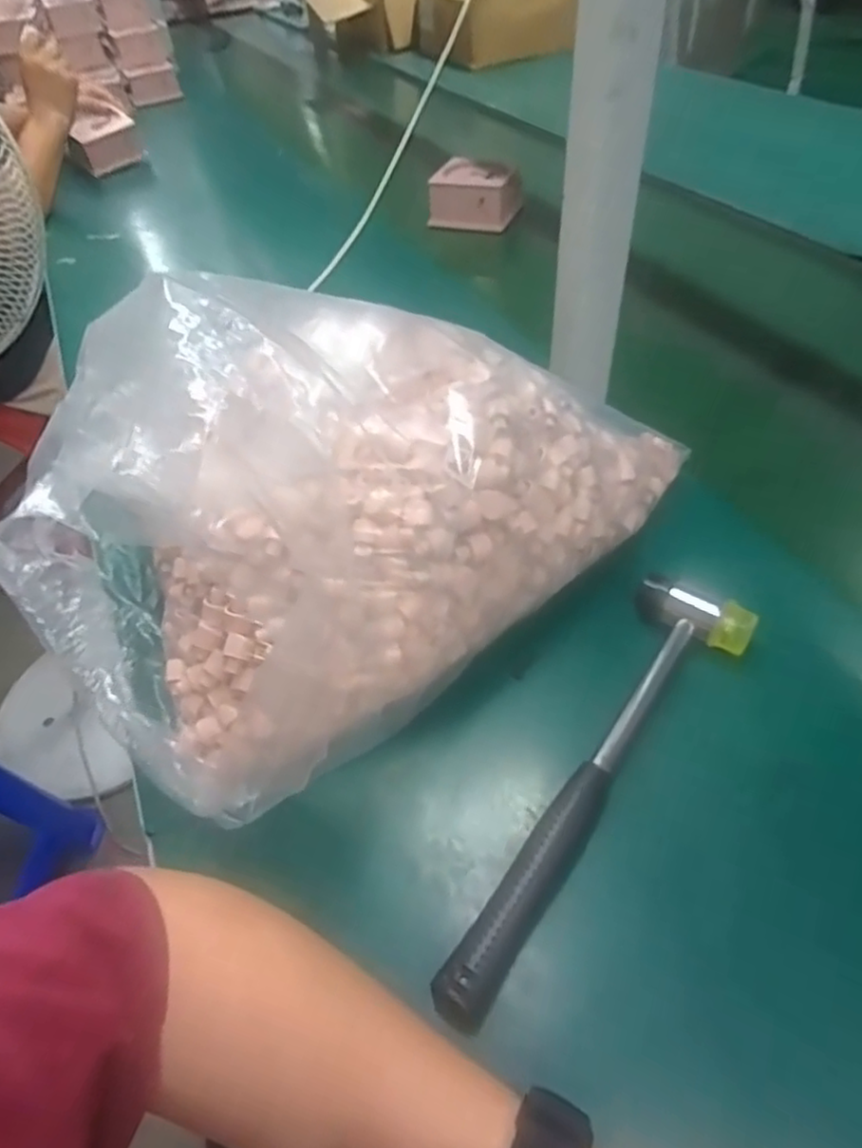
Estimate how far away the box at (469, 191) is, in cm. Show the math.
Edge pixels: (428, 195), (522, 195)
Real size ≈ 12.9 cm
Size in pixels = 522 - 428 = 94 px
Focal length ≈ 660 px
Distance from the camera = focal length × real size / size in pixels = 660 × 12.9 / 94 = 90.6 cm
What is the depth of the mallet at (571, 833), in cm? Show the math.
Edge pixels: (705, 595), (472, 1033)
Real size ≈ 26.3 cm
Size in pixels = √((705 - 472)² + (1033 - 595)²) = 496 px
Distance from the camera = focal length × real size / size in pixels = 660 × 26.3 / 496 = 35.0 cm
